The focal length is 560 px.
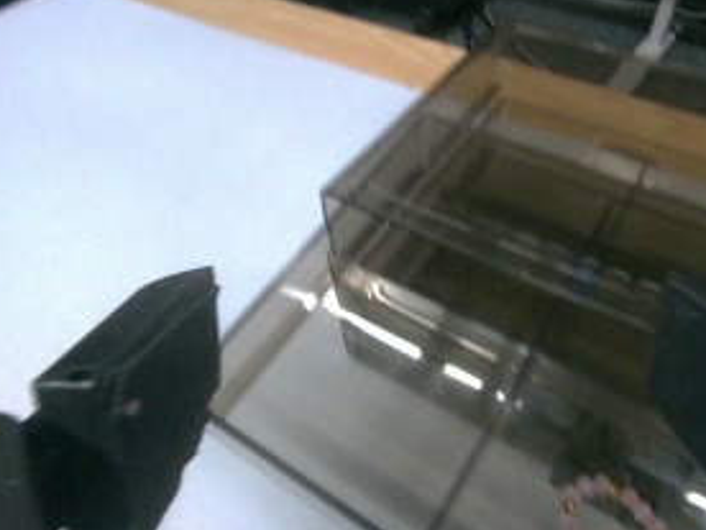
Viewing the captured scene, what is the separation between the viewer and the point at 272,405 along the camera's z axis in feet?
0.814

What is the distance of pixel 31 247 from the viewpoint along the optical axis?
0.326m

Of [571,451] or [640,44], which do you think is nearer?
[571,451]

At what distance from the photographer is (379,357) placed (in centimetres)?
25.8

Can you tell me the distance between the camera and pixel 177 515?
22.1 centimetres

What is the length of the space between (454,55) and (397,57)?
4.7 cm

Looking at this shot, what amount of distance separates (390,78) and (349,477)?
0.322m

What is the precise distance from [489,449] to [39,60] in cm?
46.3

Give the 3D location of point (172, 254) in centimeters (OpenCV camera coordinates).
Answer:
(-9.9, -0.6, 31.3)

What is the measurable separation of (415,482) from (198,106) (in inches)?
11.95

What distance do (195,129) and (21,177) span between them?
0.374ft

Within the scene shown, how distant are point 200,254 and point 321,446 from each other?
0.133m

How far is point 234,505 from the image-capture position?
0.221 meters

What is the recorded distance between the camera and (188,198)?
0.342 metres

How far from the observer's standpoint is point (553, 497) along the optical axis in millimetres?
211

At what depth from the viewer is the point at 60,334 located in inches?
11.18

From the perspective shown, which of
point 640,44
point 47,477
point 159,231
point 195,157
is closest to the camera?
point 47,477

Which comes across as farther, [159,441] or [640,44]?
[640,44]

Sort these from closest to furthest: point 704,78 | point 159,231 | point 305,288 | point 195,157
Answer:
point 305,288, point 704,78, point 159,231, point 195,157

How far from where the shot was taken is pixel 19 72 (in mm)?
454

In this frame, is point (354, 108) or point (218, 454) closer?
point (218, 454)

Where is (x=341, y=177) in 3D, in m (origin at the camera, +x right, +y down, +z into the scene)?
(-0.004, -0.029, 0.186)

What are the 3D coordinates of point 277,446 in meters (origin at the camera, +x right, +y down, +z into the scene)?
(-0.032, 0.077, 0.236)
